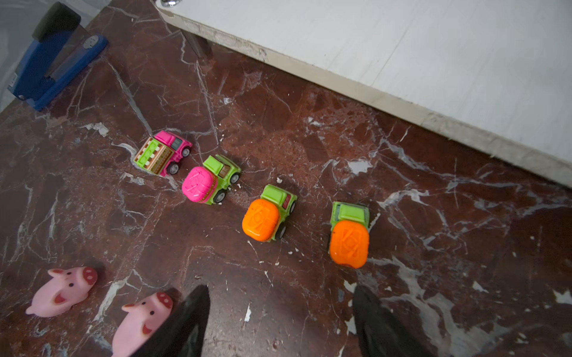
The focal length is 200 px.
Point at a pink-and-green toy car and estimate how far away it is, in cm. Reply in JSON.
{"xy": [209, 179], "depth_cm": 18.3}
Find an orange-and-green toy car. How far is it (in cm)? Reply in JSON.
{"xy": [269, 211], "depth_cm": 15.8}
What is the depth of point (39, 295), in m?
0.181
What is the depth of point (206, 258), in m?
0.191
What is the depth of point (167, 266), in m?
0.196
